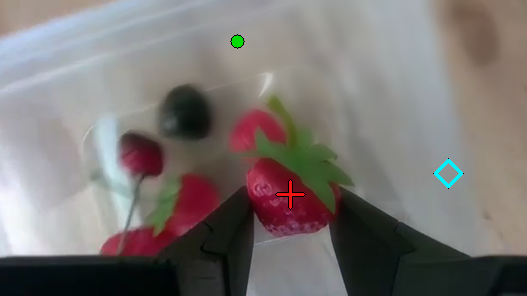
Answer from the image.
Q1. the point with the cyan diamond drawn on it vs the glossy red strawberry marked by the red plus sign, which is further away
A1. The point with the cyan diamond drawn on it is the farther one.

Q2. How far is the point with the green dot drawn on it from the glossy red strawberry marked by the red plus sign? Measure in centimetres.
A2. 8.9 centimeters

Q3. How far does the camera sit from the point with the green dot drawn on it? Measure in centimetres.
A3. Estimated at 13.9 centimeters.

